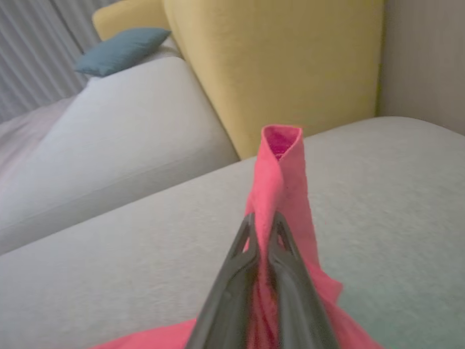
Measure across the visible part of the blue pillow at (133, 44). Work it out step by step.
True size: about 54.4 cm
Opposite edges: (81, 72), (164, 29)
Size in the image = sqrt((164 - 81)^2 + (72 - 29)^2) = 93 px
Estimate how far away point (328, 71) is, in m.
0.430
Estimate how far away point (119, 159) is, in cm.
52.2
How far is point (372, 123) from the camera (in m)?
0.405
